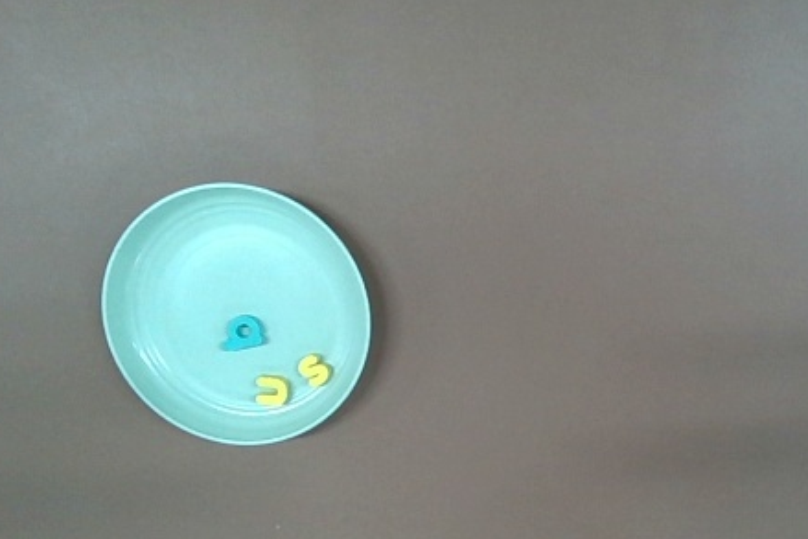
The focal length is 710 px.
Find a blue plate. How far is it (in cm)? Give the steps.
Pixel: (232, 286)
Endpoints: (138, 217), (332, 411)
Size in the image = √((332 − 138)² + (411 − 217)²) = 274 px
Physical size ≈ 19.9 cm
Distance from the camera = focal length × physical size / size in the image = 710 × 19.9 / 274 = 51.6 cm
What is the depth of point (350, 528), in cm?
60.3
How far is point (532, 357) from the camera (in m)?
0.572
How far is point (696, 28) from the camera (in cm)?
51.6
